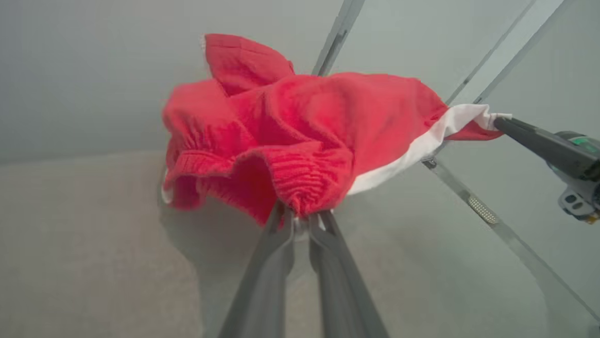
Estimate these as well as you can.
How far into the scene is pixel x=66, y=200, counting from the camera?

around 246 mm

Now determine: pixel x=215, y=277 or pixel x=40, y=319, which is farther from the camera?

pixel x=215, y=277

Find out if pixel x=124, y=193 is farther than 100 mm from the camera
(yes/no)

yes

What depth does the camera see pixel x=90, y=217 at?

around 243 mm

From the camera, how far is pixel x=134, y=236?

around 248 mm

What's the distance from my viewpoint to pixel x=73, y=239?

around 224 mm

